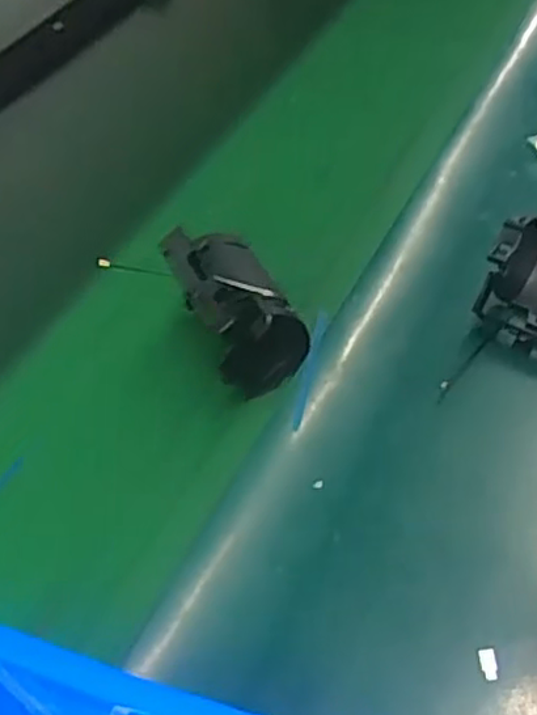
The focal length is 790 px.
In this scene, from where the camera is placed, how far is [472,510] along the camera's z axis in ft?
0.96

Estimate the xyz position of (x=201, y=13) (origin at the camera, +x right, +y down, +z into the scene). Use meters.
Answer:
(-0.051, -0.279, 0.719)

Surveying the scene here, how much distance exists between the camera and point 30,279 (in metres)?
0.56

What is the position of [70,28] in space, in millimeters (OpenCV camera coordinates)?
(-138, -231, 634)

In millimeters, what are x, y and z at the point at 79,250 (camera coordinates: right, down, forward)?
(-129, -70, 587)

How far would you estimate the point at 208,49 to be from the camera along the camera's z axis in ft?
2.38

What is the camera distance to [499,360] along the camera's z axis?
33.3 cm

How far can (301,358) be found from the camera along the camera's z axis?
1.157 ft

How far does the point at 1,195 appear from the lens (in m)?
0.57

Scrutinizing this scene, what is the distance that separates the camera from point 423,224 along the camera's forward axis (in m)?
0.34

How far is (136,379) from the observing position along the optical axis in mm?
373

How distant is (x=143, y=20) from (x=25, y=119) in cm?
14.6

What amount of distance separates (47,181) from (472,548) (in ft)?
1.42

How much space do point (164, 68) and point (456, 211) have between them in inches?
14.99

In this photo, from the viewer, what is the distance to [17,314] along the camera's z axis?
1.768ft

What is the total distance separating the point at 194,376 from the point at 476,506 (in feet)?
0.47
